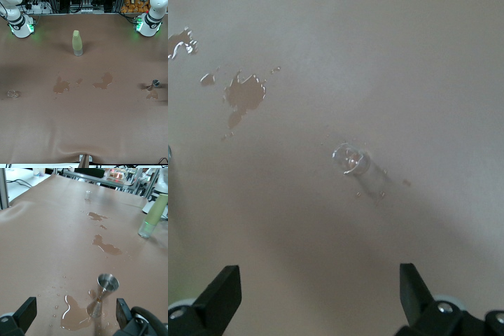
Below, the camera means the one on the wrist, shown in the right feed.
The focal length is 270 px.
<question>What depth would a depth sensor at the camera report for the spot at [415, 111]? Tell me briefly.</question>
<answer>472 mm from the camera.</answer>
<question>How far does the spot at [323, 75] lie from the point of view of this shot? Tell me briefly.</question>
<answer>Maybe 563 mm.</answer>
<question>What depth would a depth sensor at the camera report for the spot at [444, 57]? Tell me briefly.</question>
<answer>Estimated at 461 mm.</answer>
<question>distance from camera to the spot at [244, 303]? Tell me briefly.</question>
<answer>583 mm or so.</answer>
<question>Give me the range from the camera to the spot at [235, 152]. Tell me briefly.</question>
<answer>Close to 644 mm.</answer>
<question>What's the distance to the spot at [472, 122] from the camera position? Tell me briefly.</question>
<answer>It's 430 mm away.</answer>
